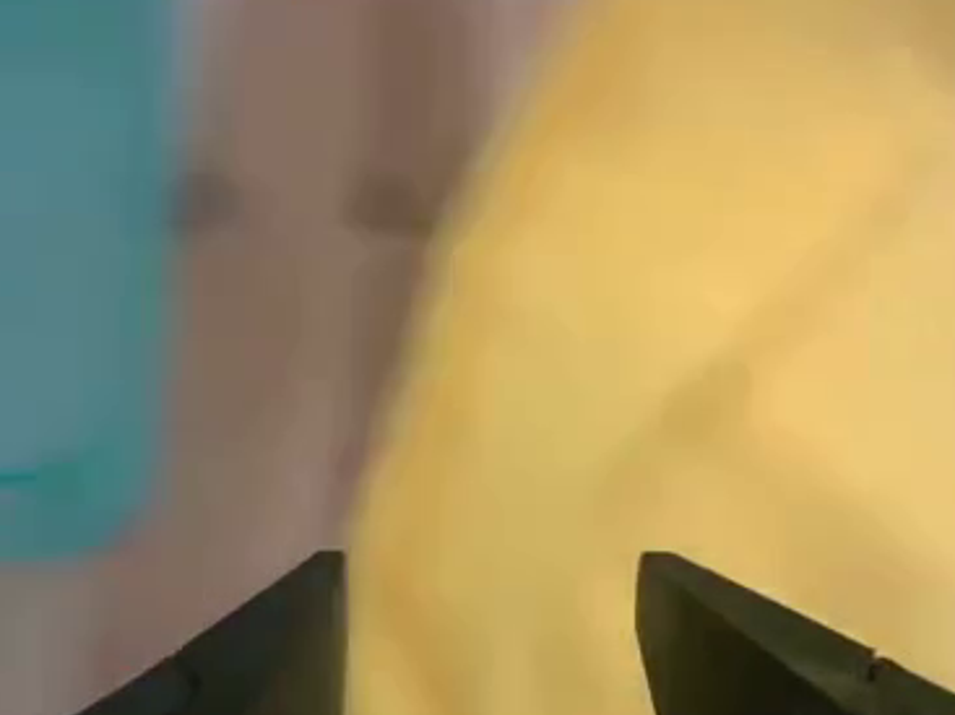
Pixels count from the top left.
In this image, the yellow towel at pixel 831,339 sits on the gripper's right.
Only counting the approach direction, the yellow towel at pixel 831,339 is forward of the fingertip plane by 12 centimeters.
